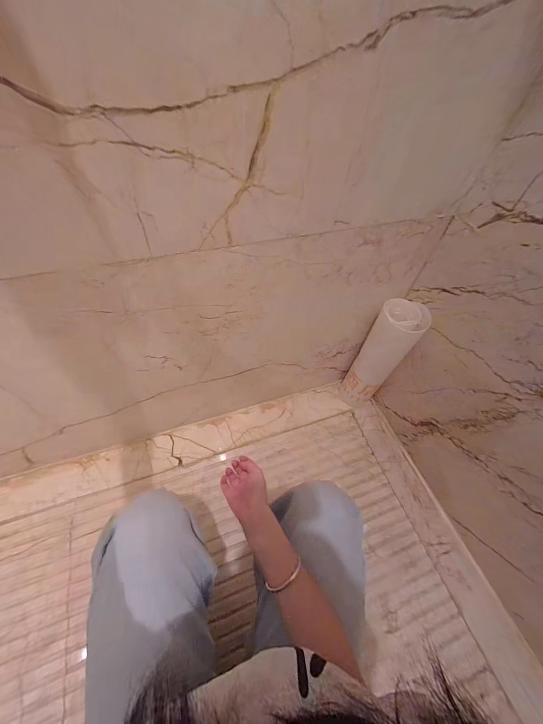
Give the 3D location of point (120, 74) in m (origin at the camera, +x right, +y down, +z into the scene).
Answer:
(-0.137, -0.262, 0.251)

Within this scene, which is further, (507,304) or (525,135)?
(507,304)

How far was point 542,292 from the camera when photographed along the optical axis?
428 mm

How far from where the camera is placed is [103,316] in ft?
1.481

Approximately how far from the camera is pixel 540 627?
1.859 feet

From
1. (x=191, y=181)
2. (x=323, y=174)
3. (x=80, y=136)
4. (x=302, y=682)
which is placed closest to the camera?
(x=302, y=682)

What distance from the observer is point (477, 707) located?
539mm

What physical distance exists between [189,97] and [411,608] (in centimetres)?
98.4

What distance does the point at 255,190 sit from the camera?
1.216ft

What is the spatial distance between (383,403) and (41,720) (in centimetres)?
101.8

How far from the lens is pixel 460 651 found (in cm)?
59.3

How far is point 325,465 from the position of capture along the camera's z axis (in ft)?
2.530

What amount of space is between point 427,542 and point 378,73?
3.009 ft

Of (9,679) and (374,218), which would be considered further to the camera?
(9,679)

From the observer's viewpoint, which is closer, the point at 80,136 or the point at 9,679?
the point at 80,136

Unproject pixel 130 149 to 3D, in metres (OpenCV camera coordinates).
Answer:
(-0.150, -0.227, 0.294)

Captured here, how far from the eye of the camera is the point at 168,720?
155mm

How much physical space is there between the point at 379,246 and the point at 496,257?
195 mm

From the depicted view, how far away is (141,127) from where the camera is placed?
0.283 metres

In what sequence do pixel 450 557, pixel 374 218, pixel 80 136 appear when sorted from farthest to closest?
1. pixel 450 557
2. pixel 374 218
3. pixel 80 136

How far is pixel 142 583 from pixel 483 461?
675 mm

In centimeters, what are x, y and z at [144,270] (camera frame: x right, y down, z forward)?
(-18.5, -13.3, 40.1)

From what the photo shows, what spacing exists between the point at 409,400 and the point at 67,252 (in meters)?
0.823
